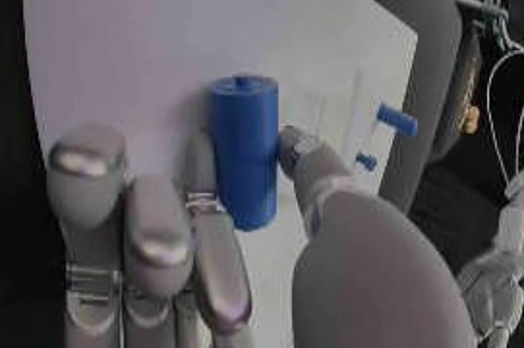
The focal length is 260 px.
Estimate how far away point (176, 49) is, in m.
0.10
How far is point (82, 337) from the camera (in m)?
0.07
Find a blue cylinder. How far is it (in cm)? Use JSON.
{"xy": [244, 107], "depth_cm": 10.8}
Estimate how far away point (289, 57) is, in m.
0.14
